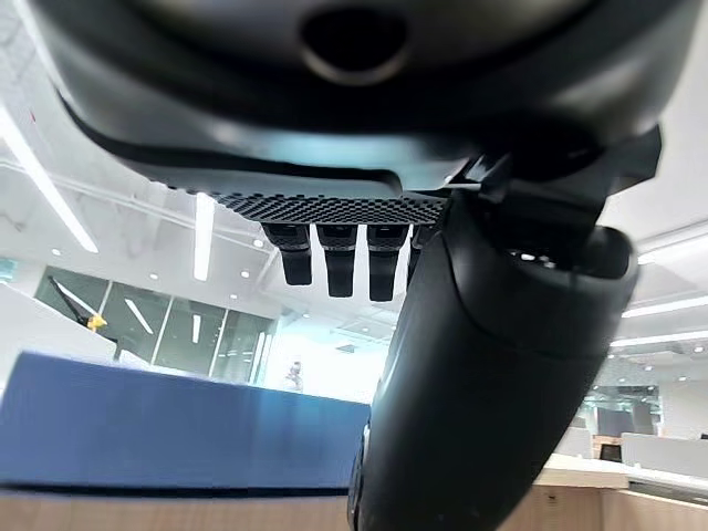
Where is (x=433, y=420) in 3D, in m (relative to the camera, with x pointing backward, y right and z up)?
(-0.070, 0.013, -0.030)

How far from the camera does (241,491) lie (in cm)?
13.0

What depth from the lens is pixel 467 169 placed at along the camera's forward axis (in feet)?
0.196

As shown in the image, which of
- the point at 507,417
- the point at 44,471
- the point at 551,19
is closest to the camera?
the point at 551,19

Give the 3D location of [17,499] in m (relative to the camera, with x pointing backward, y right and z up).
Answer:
(-0.084, -0.093, -0.058)

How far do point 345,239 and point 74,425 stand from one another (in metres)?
0.114

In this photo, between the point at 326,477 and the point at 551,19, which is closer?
the point at 551,19

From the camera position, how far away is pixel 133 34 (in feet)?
0.144

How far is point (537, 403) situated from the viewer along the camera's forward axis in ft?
0.200

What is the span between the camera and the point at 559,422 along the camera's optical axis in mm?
64

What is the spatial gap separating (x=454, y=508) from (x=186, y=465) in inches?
3.79

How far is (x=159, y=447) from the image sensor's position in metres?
0.115

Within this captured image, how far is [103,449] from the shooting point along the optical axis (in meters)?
0.105

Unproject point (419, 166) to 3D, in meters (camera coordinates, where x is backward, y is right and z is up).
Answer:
(-0.060, 0.009, 0.020)

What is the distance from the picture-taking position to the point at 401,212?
3.45 inches

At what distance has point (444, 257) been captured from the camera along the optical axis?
0.061 m

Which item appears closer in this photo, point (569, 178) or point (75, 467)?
point (569, 178)

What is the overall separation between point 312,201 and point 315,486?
0.134 meters

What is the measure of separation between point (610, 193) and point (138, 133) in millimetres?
84

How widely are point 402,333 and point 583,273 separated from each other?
0.126 ft

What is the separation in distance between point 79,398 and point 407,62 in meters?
0.133

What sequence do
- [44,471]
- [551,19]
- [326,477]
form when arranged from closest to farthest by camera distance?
[551,19], [44,471], [326,477]

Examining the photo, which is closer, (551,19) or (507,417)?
(551,19)
